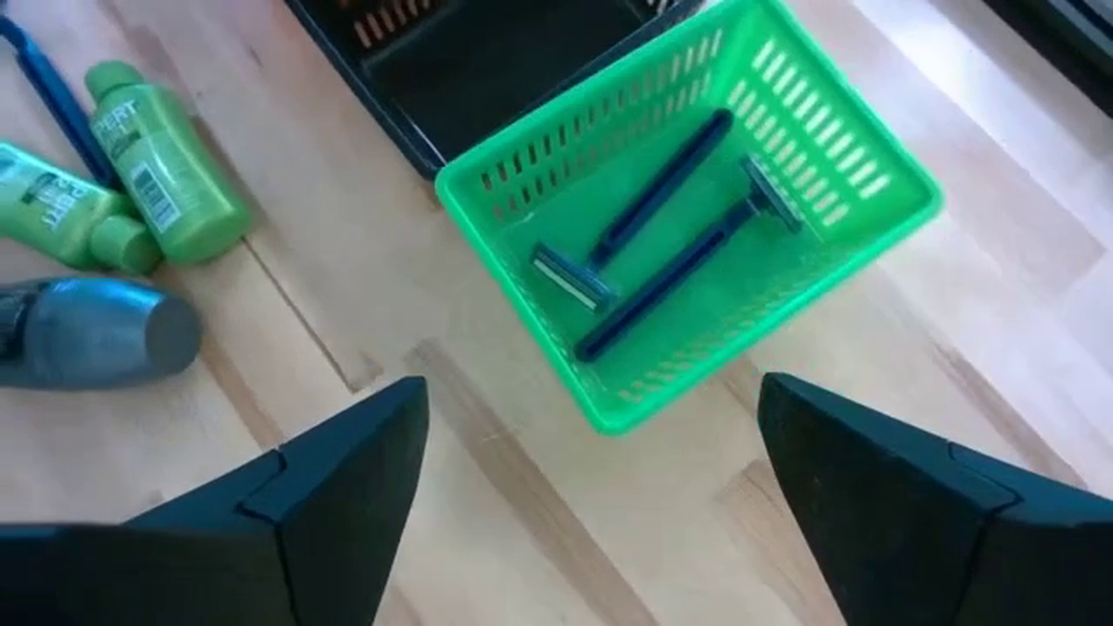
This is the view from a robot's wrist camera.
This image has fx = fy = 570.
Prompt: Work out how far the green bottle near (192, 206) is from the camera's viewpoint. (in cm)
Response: 23.3 cm

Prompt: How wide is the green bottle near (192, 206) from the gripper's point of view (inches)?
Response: 1.4 in

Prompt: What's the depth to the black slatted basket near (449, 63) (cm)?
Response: 27.2 cm

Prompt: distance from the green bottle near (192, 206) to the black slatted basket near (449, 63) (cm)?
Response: 13.2 cm

